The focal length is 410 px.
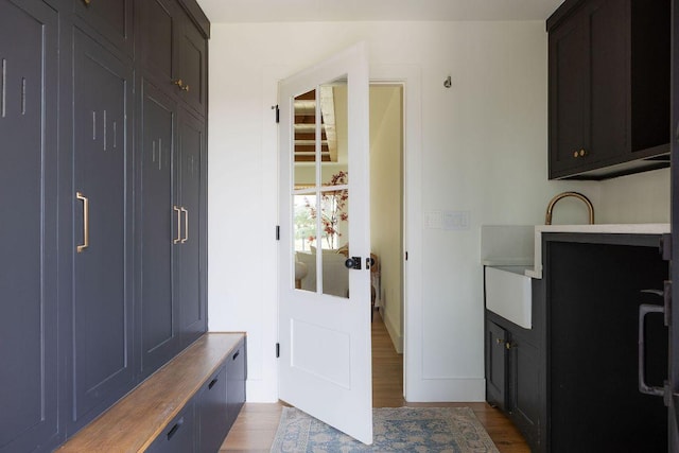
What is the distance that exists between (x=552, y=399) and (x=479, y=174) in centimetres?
139

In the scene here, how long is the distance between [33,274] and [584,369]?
2.13 meters

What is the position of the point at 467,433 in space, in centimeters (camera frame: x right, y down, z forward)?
(70, 114, 224)

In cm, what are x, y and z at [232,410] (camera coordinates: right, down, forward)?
(-62, 106, 234)

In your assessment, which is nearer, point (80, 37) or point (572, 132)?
point (80, 37)

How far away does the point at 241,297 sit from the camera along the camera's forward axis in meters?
2.69

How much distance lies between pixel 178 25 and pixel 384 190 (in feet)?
10.5

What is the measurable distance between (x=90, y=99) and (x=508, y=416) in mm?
2550

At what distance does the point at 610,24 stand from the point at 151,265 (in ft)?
8.24

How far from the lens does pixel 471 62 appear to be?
2.66 meters

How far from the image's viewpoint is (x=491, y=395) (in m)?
2.55

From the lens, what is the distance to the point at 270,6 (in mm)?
2461

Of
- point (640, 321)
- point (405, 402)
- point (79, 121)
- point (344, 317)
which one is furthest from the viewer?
point (405, 402)

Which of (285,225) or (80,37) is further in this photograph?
(285,225)

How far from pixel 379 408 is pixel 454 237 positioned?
1.19m

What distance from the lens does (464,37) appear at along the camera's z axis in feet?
8.71

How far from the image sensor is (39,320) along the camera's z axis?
1.17 metres

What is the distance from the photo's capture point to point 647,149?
184 cm

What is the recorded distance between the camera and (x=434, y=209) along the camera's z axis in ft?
8.72

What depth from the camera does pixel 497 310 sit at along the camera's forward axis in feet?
7.94

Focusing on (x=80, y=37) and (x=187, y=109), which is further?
(x=187, y=109)

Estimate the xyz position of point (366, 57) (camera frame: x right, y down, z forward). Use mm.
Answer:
(143, -895, 2154)

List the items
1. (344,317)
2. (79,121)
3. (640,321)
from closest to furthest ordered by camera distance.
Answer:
(640,321)
(79,121)
(344,317)
